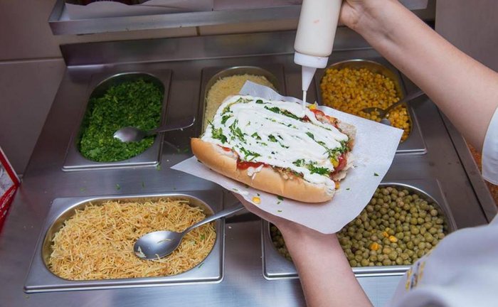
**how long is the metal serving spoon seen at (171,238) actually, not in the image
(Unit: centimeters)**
16.6 cm

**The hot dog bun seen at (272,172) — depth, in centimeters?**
87.5 cm

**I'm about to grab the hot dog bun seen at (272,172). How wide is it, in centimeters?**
11.9 cm

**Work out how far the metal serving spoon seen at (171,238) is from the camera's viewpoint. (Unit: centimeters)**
92.0 cm

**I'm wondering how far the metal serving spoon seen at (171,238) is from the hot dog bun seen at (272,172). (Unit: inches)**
6.9 in

